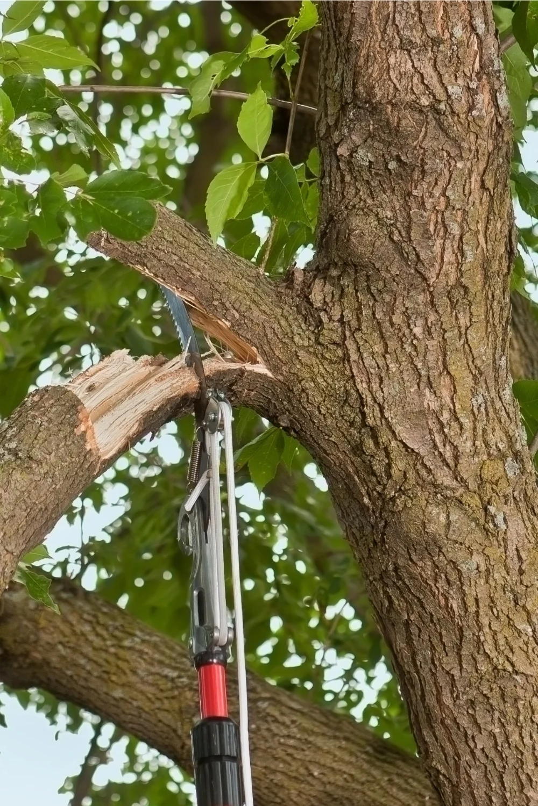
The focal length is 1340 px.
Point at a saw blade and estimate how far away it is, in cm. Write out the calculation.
Location: (188, 342)
Opposite edges: (169, 288), (203, 417)
Apparent size = sqrt((203 - 169)^2 + (417 - 288)^2) = 133 px
Real size ≈ 14.2 cm
Distance from the camera = focal length * real size / apparent size = 1340 * 14.2 / 133 = 143.1 cm
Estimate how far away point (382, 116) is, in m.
1.442
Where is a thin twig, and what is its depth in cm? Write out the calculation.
Location: (179, 91)
Opposite edges: (61, 86), (317, 110)
Apparent size = sqrt((317 - 61)^2 + (110 - 86)^2) = 257 px
Real size ≈ 29.9 cm
Distance from the camera = focal length * real size / apparent size = 1340 * 29.9 / 257 = 155.9 cm
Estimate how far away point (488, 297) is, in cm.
148.2
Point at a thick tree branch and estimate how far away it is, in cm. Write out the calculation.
Location: (211, 287)
Opposite edges: (100, 232), (287, 338)
Apparent size = sqrt((287 - 100)^2 + (338 - 232)^2) = 215 px
Real size ≈ 23.3 cm
Distance from the camera = focal length * real size / apparent size = 1340 * 23.3 / 215 = 145.2 cm
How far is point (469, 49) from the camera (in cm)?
143.5
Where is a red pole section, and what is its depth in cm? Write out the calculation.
Location: (212, 691)
Opposite edges: (211, 663), (214, 715)
Apparent size = sqrt((214 - 211)^2 + (715 - 663)^2) = 52 px
Real size ≈ 5.0 cm
Distance from the camera = focal length * real size / apparent size = 1340 * 5.0 / 52 = 128.8 cm
